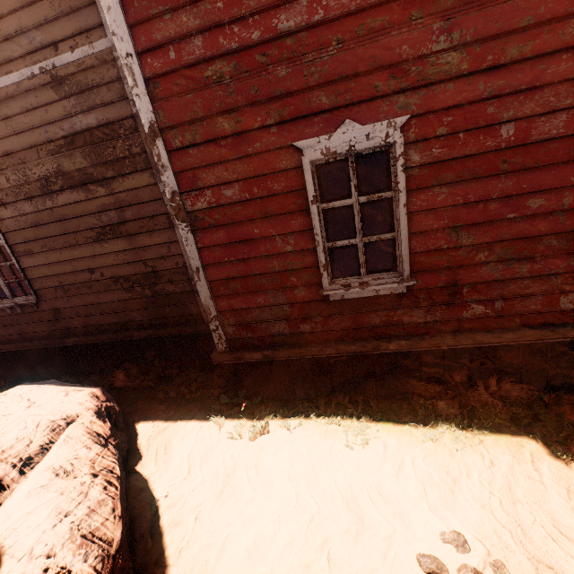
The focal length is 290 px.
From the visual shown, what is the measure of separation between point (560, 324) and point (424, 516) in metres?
2.44

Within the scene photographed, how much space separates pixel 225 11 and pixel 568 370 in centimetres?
523

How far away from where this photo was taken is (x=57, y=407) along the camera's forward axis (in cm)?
381

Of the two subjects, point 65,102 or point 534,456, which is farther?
point 65,102

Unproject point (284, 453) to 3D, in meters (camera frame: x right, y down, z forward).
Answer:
(-0.03, 2.02, 3.48)

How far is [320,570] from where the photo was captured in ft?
7.84

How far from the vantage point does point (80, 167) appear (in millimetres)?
4242

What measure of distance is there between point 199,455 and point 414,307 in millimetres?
3277

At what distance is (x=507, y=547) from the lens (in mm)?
2301

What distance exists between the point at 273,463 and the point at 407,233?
9.86 feet

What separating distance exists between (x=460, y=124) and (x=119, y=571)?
15.4ft

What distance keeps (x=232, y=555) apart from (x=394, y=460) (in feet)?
6.00

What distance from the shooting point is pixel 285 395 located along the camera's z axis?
4.25 m

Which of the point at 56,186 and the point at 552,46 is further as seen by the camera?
the point at 56,186

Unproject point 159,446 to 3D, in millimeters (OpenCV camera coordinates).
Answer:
(-1765, 2198, 3963)

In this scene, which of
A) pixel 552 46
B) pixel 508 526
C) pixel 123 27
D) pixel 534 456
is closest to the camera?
pixel 552 46

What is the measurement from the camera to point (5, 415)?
3645mm

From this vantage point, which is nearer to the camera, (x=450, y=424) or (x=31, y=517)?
(x=31, y=517)

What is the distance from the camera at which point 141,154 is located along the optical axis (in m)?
4.04

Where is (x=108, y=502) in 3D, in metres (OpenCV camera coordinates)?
(-1.64, 1.99, 2.65)

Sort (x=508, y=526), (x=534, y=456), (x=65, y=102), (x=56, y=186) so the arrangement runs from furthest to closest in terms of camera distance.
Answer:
(x=56, y=186), (x=65, y=102), (x=534, y=456), (x=508, y=526)

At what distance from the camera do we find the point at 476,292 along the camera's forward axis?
3107 mm

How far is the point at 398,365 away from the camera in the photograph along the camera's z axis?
3.75 meters
